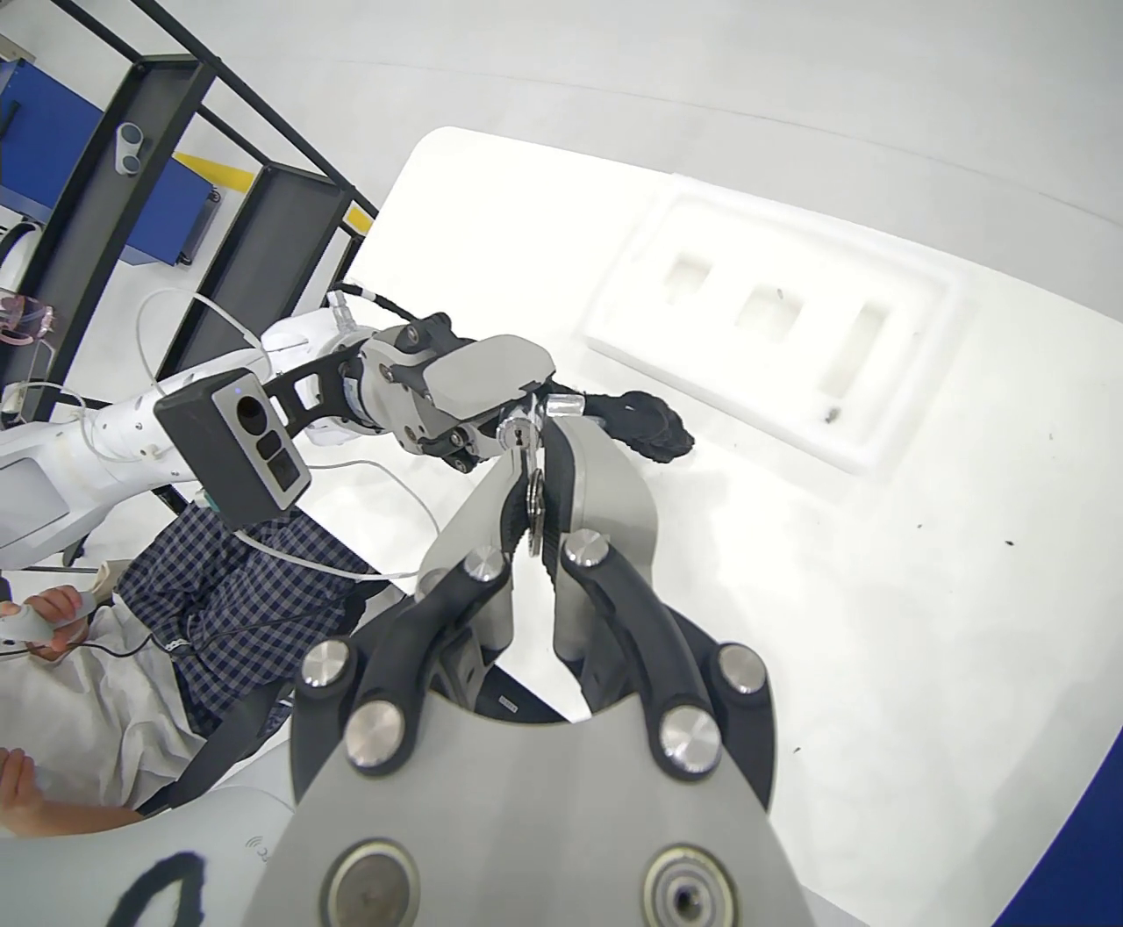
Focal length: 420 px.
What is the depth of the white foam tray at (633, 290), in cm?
42.6
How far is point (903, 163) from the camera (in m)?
0.955
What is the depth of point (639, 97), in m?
1.200
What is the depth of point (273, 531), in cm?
72.2
